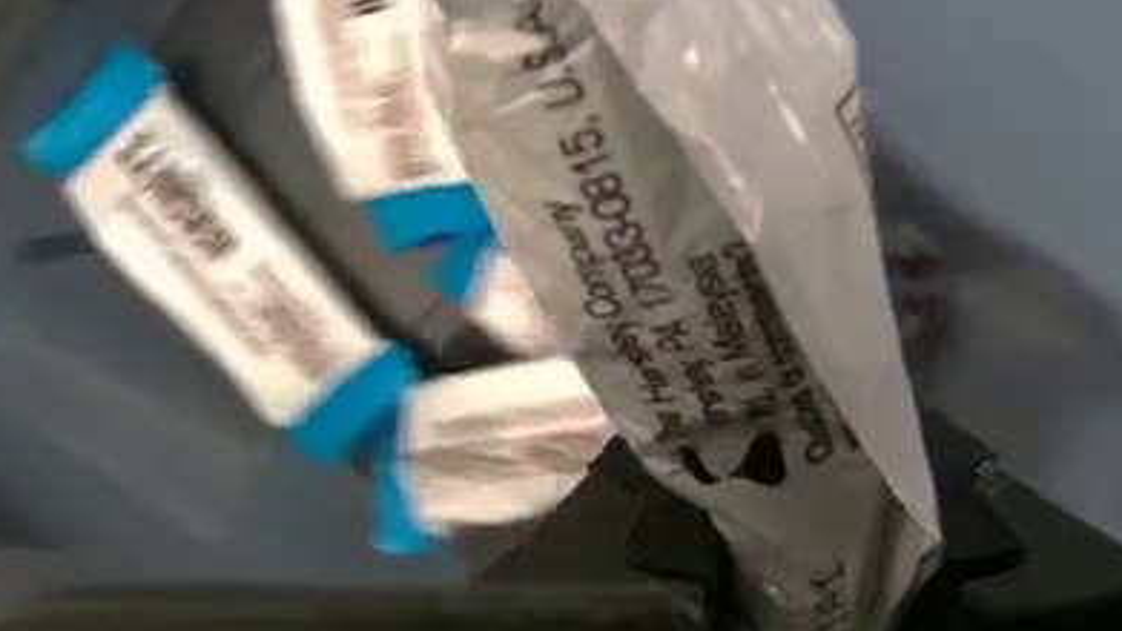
(1) narrower than 3 in, the slim blue-and-white candy bar at x=170, y=207?
Solution: Yes.
(2) How long is the slim blue-and-white candy bar at x=170, y=207? Reply in plain English.
Solution: Measured end to end, the slim blue-and-white candy bar at x=170, y=207 is approximately 3.6 in.
